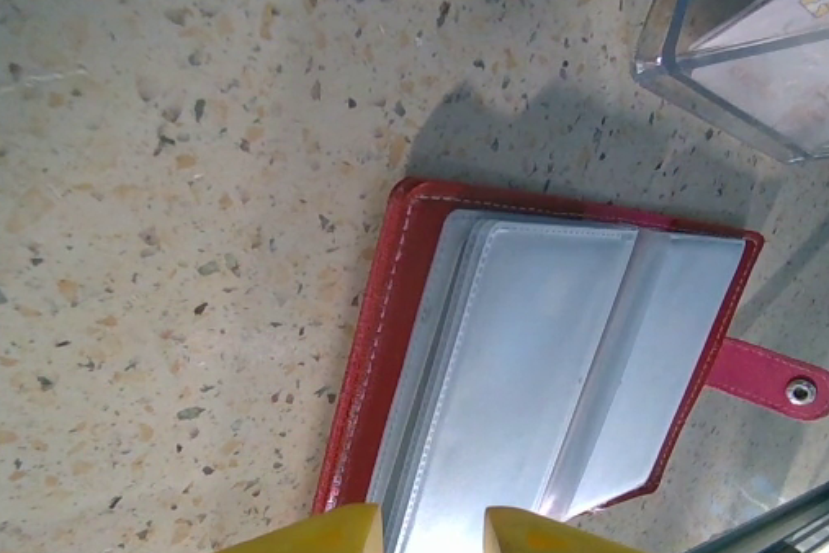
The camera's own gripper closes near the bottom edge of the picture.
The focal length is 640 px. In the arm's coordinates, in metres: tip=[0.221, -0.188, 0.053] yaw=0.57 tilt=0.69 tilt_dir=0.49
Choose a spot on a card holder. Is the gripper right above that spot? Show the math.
Card holder: pixel (555, 355)
Going straight down, the gripper lands at: (287, 394)
Gap right in the picture ≈ 0.066 m
Gap up in the picture ≈ -0.014 m (measured in the arm's xy plane; from this camera angle, the point appears above the landing spot)
Picture right, in the arm's axes = (cos(yaw), sin(yaw)) = (cos(0.57), sin(0.57)) = (0.842, 0.540)
Picture up, in the arm's axes = (-sin(yaw), cos(yaw)) = (-0.540, 0.842)
Move = gap right × picture right + gap up × picture up = 0.066 × (0.842, 0.540) + (-0.014) × (-0.540, 0.842) = (0.063, 0.024) m
New position = tip + move = (0.221, -0.188) + (0.063, 0.024) = (0.284, -0.164) m
Distance to move = √(0.063² + 0.024²) = 0.067 m
Lined up (within 0.02 m)? 0.067 ≥ 0.02, so no
